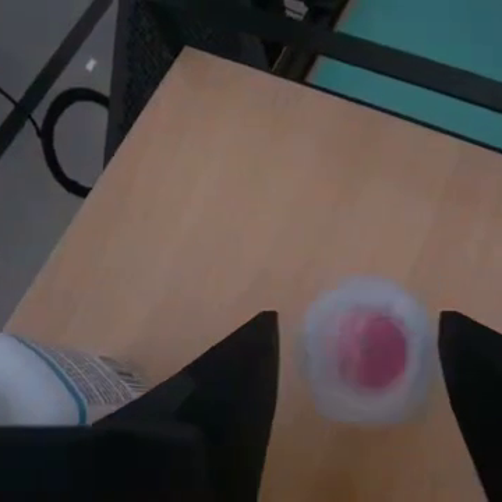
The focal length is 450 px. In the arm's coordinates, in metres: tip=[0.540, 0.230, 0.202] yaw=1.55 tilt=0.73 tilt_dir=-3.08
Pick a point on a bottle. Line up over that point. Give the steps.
Bottle: pixel (10, 382)
Spot straight below the gripper: (360, 357)
Offset right in the image ≈ -0.071 m
Offset up in the image ≈ -0.013 m
Image right, in the arm's axes = (cos(yaw), sin(yaw)) = (cos(1.55), sin(1.55)) = (0.021, 1.000)
Image up, in the arm's axes = (-sin(yaw), cos(yaw)) = (-1.000, 0.021)
Move = offset right * image right + offset up * image up = -0.071 * (0.021, 1.000) + (-0.013) * (-1.000, 0.021) = (0.012, -0.071) m
Goal = tip + move = (0.540, 0.230) + (0.012, -0.071) = (0.552, 0.159) m
Length of the move = sqrt(0.012^2 + (-0.071)^2) = 0.072 m
Lined up before moving (within 0.02 m)? 0.072 >= 0.02, so no
